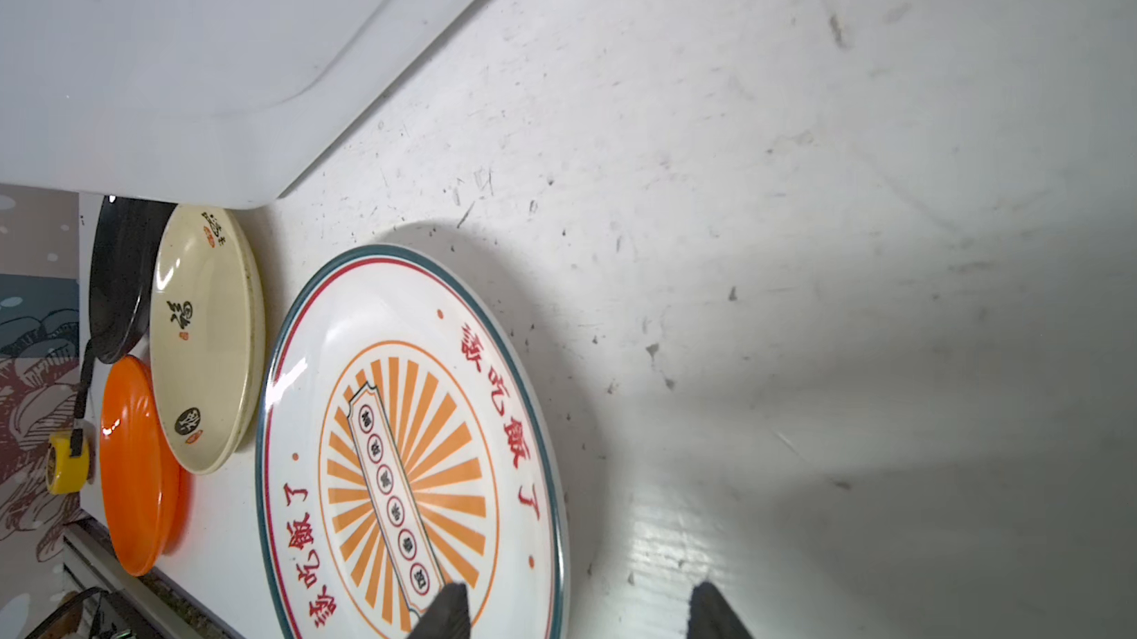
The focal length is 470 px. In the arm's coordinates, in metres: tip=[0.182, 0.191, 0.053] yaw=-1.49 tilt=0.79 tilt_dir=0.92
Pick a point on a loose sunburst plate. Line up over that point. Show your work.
Loose sunburst plate: pixel (411, 478)
Where the gripper would land: (663, 540)
Offset right in the image ≈ -0.100 m
Offset up in the image ≈ 0.003 m
Image right, in the arm's axes = (cos(yaw), sin(yaw)) = (cos(-1.49), sin(-1.49)) = (0.081, -0.997)
Image up, in the arm's axes = (-sin(yaw), cos(yaw)) = (0.997, 0.081)
Move = offset right * image right + offset up * image up = -0.100 * (0.081, -0.997) + 0.003 * (0.997, 0.081) = (-0.005, 0.100) m
Target = tip + move = (0.182, 0.191) + (-0.005, 0.100) = (0.177, 0.291) m
Distance to move = sqrt((-0.005)^2 + 0.100^2) = 0.100 m
Already lined up (within 0.02 m)? 0.100 >= 0.02, so no
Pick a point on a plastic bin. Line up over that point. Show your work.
Plastic bin: pixel (131, 38)
Where the gripper would land: (663, 540)
Offset right in the image ≈ -0.114 m
Offset up in the image ≈ 0.129 m
Image right, in the arm's axes = (cos(yaw), sin(yaw)) = (cos(-1.49), sin(-1.49)) = (0.081, -0.997)
Image up, in the arm's axes = (-sin(yaw), cos(yaw)) = (0.997, 0.081)
Move = offset right * image right + offset up * image up = -0.114 * (0.081, -0.997) + 0.129 * (0.997, 0.081) = (0.119, 0.124) m
Target = tip + move = (0.182, 0.191) + (0.119, 0.124) = (0.301, 0.315) m
Distance to move = sqrt(0.119^2 + 0.124^2) = 0.172 m
Already lined up (within 0.02 m)? 0.172 >= 0.02, so no
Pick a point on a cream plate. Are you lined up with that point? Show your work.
Cream plate: pixel (203, 333)
Where the gripper would land: (663, 540)
Offset right in the image ≈ -0.311 m
Offset up in the image ≈ 0.060 m
Image right, in the arm's axes = (cos(yaw), sin(yaw)) = (cos(-1.49), sin(-1.49)) = (0.081, -0.997)
Image up, in the arm's axes = (-sin(yaw), cos(yaw)) = (0.997, 0.081)
Move = offset right * image right + offset up * image up = -0.311 * (0.081, -0.997) + 0.060 * (0.997, 0.081) = (0.035, 0.315) m
Target = tip + move = (0.182, 0.191) + (0.035, 0.315) = (0.217, 0.506) m
Distance to move = sqrt(0.035^2 + 0.315^2) = 0.317 m
Lined up (within 0.02 m)? 0.317 >= 0.02, so no
